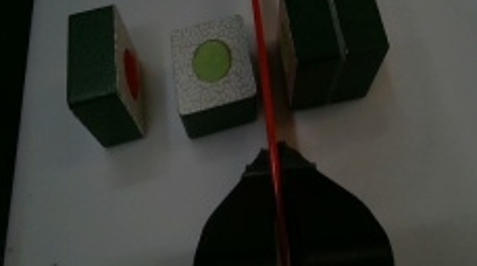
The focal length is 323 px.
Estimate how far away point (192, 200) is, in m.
0.146
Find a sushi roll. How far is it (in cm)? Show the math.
Location: (211, 69)
Opposite edges: (176, 84), (250, 69)
Size in pixels = √((250 - 176)² + (84 - 69)²) = 76 px
Real size ≈ 3.2 cm
Depth = focal length × real size / size in pixels = 323 × 3.2 / 76 = 13.6 cm
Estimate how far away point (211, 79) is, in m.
0.139
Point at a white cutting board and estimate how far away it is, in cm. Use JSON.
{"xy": [427, 240], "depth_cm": 14.0}
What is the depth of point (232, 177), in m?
0.150
